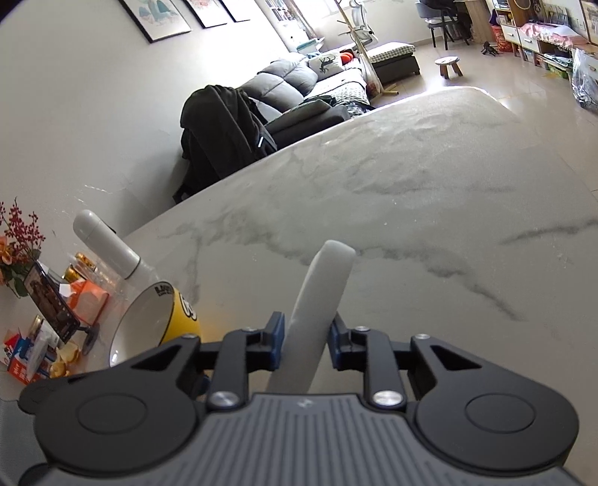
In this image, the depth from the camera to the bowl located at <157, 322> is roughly twenty-seven centimetres.
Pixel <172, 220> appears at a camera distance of sixty centimetres.
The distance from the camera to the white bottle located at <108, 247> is forty-nine centimetres.
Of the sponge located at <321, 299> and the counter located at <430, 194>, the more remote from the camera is the counter.
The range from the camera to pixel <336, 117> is one hundred twelve centimetres.
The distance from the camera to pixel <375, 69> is two hundred forty-two centimetres.
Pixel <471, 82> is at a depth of one hundred eighty-five centimetres.
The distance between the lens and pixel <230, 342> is nine centimetres.
